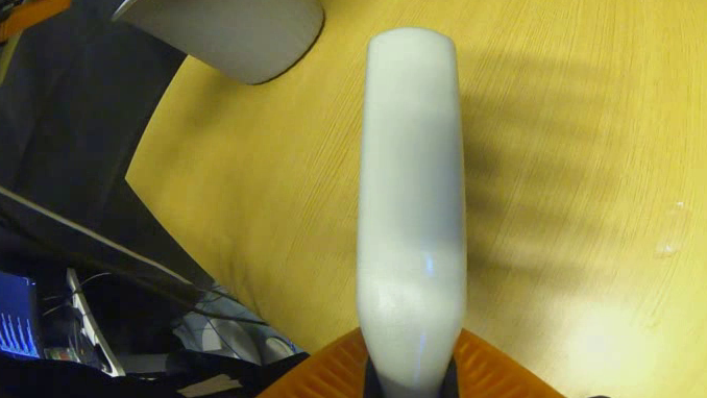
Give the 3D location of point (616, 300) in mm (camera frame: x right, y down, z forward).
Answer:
(193, 92, 182)

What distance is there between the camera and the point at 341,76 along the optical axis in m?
0.352

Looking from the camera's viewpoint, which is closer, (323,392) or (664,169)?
(323,392)

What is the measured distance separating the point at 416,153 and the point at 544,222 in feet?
0.593

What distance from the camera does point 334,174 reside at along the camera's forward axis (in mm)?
332

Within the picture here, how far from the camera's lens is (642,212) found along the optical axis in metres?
0.182

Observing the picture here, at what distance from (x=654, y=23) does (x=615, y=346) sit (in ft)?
1.142

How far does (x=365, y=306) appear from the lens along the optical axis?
9.8 cm

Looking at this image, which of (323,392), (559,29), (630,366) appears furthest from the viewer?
(559,29)

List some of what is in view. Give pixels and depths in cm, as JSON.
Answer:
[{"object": "broom", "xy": [411, 219], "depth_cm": 9.7}, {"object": "bin", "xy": [226, 11], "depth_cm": 28.8}]

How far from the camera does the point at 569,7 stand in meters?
0.232

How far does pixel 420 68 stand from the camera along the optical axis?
108 mm

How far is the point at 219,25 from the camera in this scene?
0.982ft

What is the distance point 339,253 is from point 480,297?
0.138 meters

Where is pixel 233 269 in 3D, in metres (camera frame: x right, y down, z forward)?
(-0.153, 0.099, 0.392)

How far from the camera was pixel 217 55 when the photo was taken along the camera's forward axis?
34.3 centimetres

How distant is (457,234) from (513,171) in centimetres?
17.9

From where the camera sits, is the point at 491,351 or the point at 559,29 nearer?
the point at 491,351
